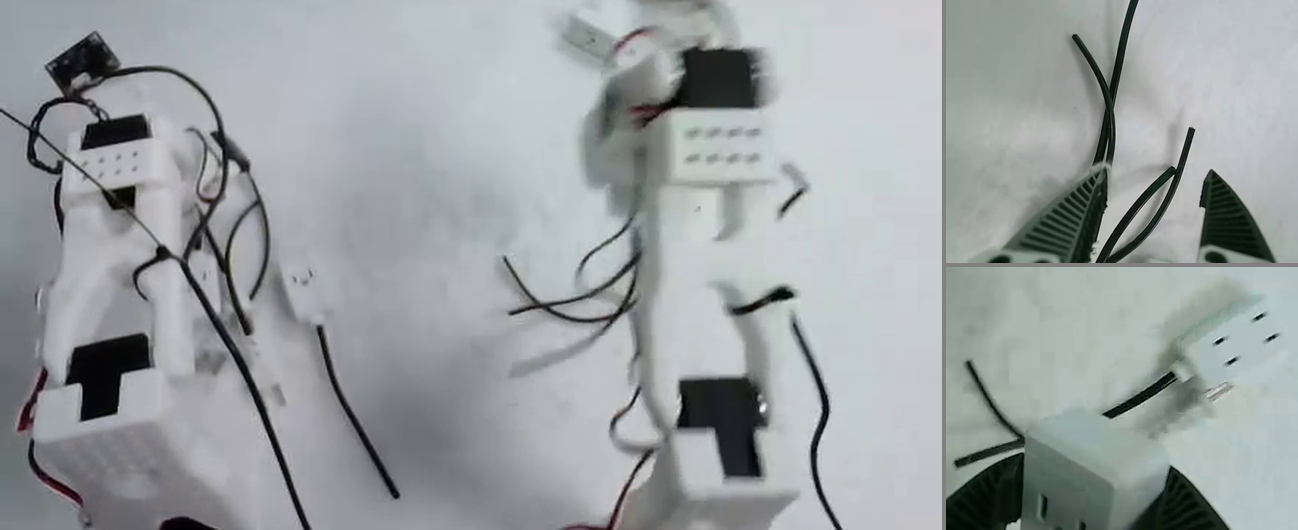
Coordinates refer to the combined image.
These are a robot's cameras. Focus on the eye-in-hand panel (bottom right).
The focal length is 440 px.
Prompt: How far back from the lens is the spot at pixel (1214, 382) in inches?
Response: 8.9

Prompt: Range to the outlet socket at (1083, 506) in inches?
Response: 4.3

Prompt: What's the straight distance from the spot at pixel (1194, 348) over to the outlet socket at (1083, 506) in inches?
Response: 5.5

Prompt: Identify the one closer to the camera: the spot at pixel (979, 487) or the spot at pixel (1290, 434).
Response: spot at pixel (979, 487)

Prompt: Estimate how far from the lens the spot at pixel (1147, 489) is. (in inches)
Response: 4.3

